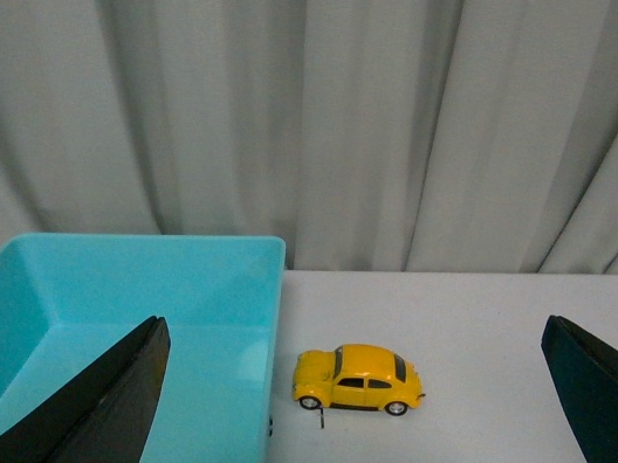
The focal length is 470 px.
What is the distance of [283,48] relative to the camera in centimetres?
40.3

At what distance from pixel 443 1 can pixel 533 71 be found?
0.317 ft

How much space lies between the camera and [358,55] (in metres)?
0.389

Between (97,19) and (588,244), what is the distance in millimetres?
541

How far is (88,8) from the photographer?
371 millimetres

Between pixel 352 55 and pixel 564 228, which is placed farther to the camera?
pixel 564 228

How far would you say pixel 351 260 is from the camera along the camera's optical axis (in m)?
0.536

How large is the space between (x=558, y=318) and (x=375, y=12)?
1.093ft

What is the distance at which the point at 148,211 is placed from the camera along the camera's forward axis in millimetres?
489

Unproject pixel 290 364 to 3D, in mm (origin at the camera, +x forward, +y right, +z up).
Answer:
(424, -16, -120)

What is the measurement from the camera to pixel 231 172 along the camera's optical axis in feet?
1.492

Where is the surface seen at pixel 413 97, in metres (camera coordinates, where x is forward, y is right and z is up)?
(0.419, 0.095, 0.121)

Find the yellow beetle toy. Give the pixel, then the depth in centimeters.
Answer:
[357, 377], 36.7 centimeters

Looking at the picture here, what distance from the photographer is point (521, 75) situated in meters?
0.393

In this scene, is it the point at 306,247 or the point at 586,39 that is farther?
the point at 306,247

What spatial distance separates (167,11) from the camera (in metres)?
0.375

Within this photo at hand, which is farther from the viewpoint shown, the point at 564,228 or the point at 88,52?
the point at 564,228

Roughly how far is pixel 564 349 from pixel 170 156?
429mm
